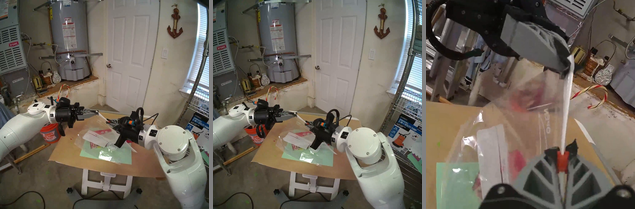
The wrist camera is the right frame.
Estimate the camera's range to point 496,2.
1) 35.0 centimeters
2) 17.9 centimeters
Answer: 2)
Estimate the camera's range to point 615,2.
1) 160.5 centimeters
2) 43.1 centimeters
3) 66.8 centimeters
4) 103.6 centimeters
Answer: 1)
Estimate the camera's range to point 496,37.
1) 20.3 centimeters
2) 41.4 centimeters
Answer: 1)
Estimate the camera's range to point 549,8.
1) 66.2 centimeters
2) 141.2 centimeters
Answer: 2)
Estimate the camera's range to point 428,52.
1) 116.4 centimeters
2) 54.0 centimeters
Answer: 1)
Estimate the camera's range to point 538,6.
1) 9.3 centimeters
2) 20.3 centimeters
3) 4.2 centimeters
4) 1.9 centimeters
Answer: 2)
